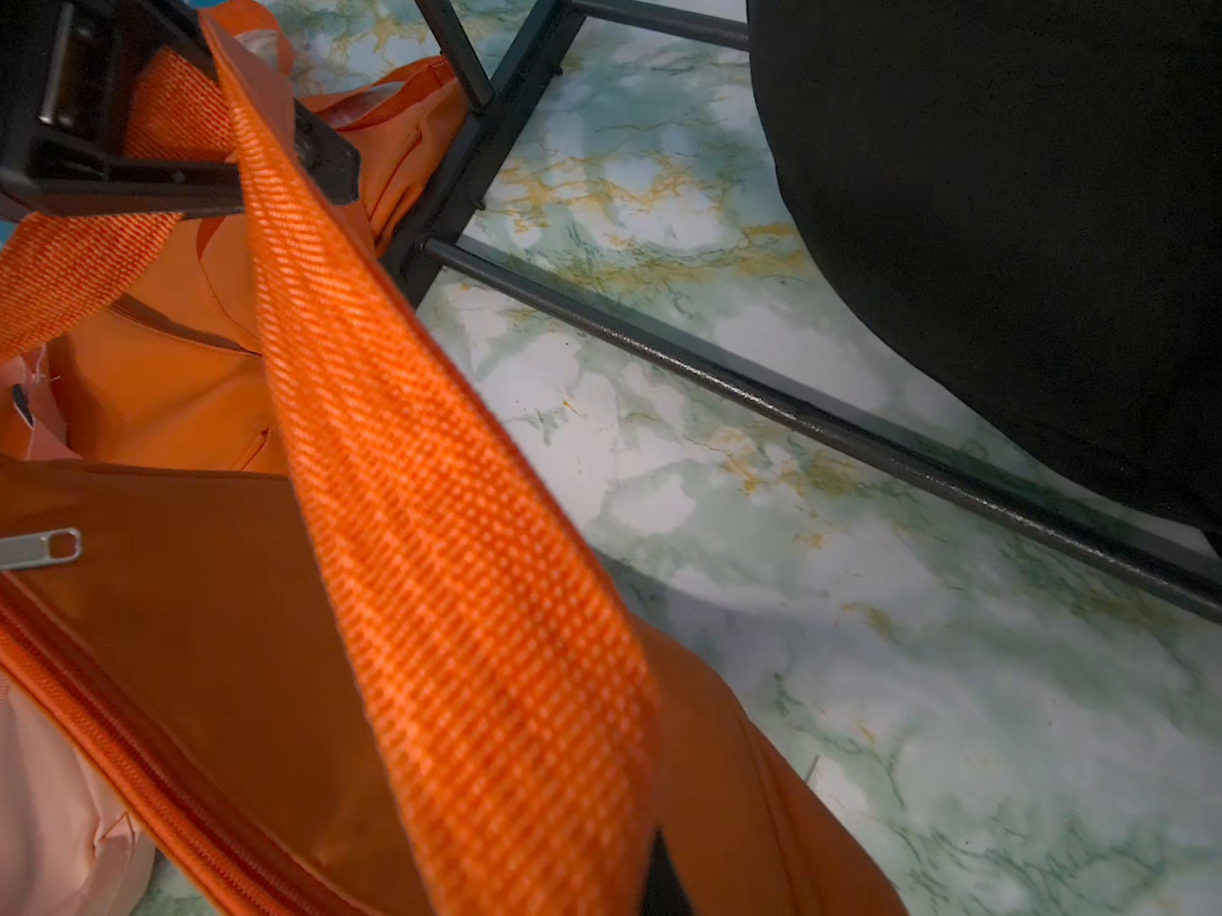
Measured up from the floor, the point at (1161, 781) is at zero centimetres.
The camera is twenty-eight centimetres above the floor.
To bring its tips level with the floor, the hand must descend seventeen centimetres.
